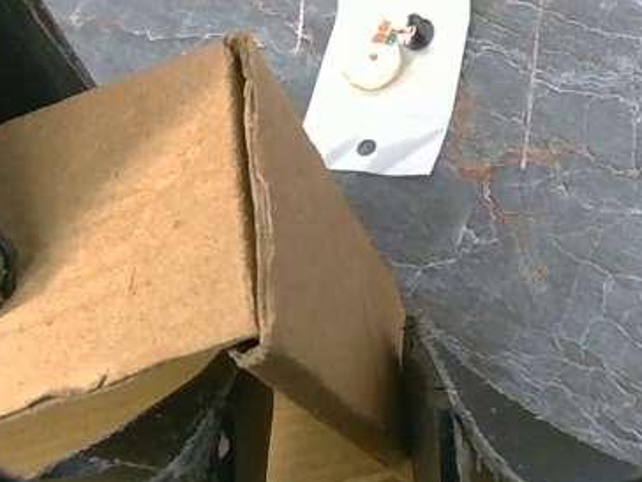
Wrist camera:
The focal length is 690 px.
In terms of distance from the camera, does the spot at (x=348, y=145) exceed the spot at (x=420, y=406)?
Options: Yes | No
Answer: Yes
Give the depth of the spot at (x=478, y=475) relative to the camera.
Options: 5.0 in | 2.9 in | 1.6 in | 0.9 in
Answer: 2.9 in
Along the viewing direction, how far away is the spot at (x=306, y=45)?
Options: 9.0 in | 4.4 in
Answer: 9.0 in
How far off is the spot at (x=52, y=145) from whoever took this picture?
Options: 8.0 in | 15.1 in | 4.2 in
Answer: 4.2 in
